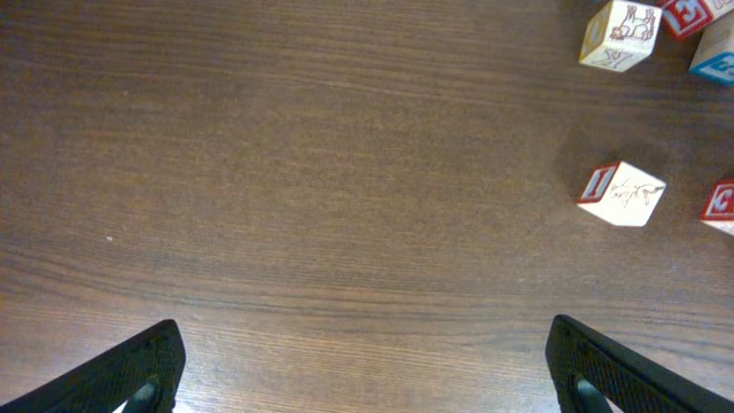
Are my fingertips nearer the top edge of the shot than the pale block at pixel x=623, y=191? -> No.
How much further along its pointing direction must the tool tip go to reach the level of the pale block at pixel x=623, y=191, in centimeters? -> Around 13.8 cm to go.
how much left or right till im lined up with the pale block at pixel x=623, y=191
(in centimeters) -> 15.7 cm right, approximately.
